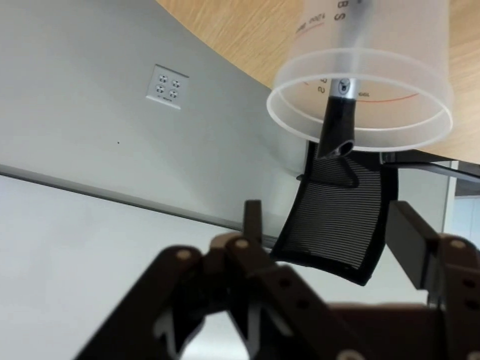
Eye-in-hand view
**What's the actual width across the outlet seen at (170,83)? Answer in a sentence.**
The estimated width of the outlet seen at (170,83) is 0.12 m.

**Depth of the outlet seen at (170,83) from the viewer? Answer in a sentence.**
The camera sees the outlet seen at (170,83) at a depth of 1.25 m.

